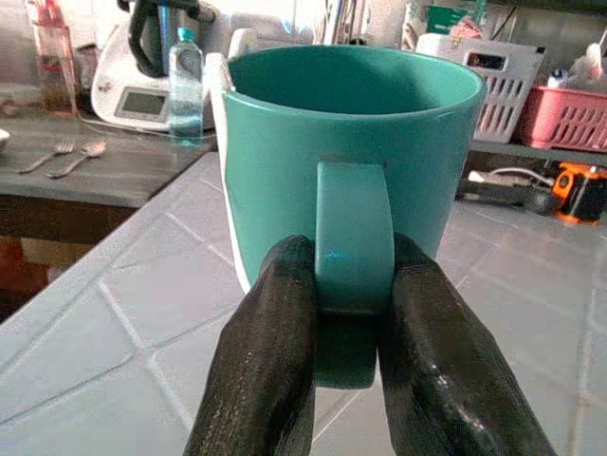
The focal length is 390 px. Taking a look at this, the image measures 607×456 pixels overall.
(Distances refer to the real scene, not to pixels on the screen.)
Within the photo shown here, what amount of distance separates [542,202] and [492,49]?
31.6 centimetres

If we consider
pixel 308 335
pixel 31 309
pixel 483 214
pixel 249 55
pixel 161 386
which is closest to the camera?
pixel 308 335

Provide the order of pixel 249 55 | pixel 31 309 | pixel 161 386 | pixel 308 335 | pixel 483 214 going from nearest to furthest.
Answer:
pixel 308 335
pixel 249 55
pixel 161 386
pixel 31 309
pixel 483 214

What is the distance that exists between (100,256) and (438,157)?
33.9 centimetres

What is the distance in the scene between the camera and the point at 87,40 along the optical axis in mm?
1070

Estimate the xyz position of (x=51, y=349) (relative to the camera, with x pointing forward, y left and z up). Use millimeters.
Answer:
(234, 154, -77)

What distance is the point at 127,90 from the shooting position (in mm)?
891

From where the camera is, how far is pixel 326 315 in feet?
0.246

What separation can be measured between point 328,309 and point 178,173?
2.005 feet

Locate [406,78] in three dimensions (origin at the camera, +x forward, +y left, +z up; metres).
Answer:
(0.154, -0.042, 0.058)

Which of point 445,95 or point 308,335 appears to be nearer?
point 308,335

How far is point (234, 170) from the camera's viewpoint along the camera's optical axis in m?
0.112

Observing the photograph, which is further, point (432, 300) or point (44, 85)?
point (44, 85)

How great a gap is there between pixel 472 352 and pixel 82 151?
76.0 centimetres

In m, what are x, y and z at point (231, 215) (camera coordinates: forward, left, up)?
(0.129, 0.024, 0.003)

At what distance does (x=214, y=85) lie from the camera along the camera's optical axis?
0.105 meters

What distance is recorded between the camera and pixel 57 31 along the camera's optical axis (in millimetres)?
929

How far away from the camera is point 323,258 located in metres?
0.072

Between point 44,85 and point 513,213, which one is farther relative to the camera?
point 44,85

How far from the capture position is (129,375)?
0.221 metres

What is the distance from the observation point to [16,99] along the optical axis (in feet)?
2.947

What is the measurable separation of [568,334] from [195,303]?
31.1cm
